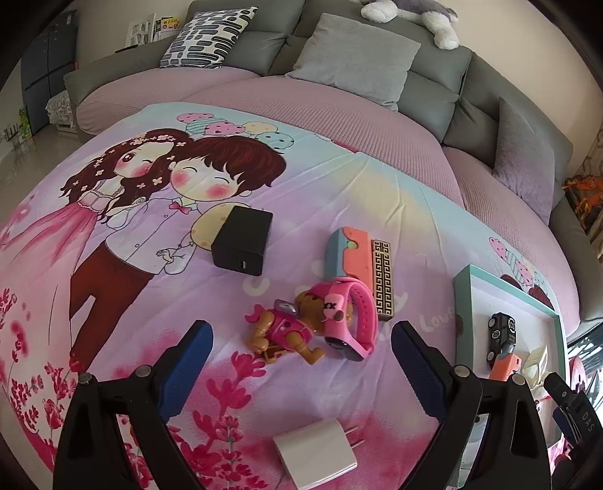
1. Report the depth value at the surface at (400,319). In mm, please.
192 millimeters
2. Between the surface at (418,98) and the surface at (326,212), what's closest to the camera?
the surface at (326,212)
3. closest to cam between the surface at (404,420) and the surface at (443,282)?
the surface at (404,420)
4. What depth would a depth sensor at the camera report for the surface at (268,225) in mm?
189 millimeters
